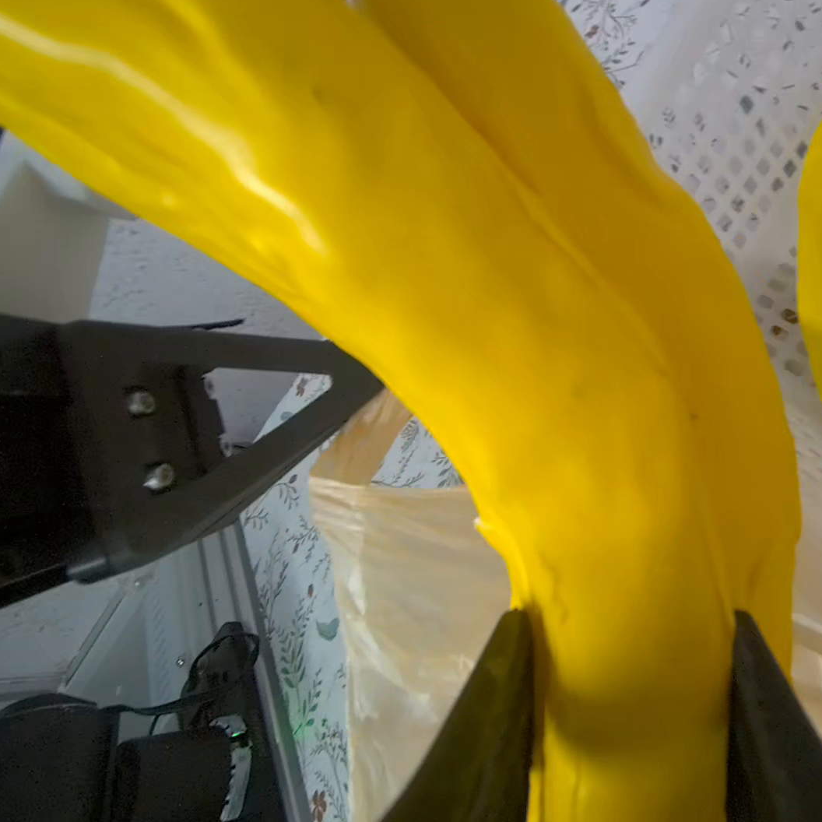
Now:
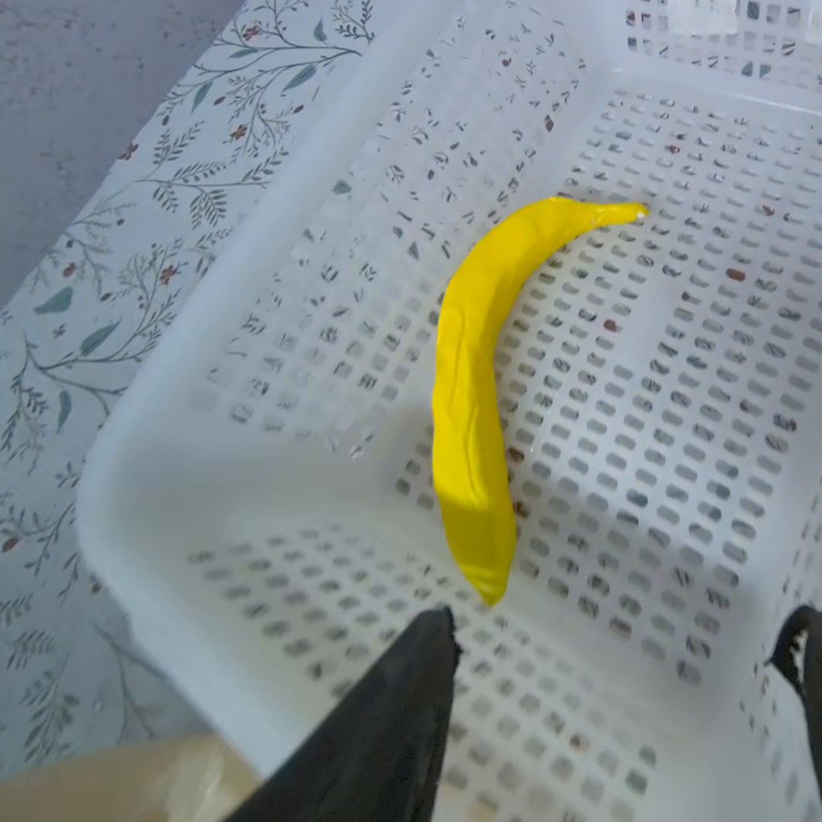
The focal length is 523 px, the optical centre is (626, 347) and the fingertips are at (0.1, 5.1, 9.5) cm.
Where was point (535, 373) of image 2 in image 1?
out of view
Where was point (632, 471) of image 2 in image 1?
out of view
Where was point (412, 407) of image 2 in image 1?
[759, 258]
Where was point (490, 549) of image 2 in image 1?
out of view
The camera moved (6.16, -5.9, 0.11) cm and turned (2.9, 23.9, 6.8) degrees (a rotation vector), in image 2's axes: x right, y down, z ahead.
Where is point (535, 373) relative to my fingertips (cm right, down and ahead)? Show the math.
In image 1: out of view, so can't triangulate
Estimated depth ≈ 27.7 cm
Right of the camera = (x - centre x) × depth / focal length = (535 - 626) × 27.7 / 523 = -4.8 cm
Down from the camera = (y - centre y) × depth / focal length = (373 - 347) × 27.7 / 523 = 1.4 cm
Offset = (right, down, depth) - fingertips = (-4.8, 1.4, 27.7) - (0.1, 5.1, 9.5) = (-4.9, -3.7, 18.2) cm
Would closing now pinch that exact spot? no
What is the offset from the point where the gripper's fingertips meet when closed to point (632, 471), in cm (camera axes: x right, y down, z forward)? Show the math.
In image 1: out of view, so can't triangulate
Estimated depth ≈ 24.9 cm
Right of the camera ≈ 0.3 cm
Down from the camera ≈ 5.5 cm
Offset = (right, down, depth) - fingertips = (0.3, 5.5, 24.9) - (0.1, 5.1, 9.5) = (0.2, 0.4, 15.4) cm
Would closing now pinch that exact spot? no
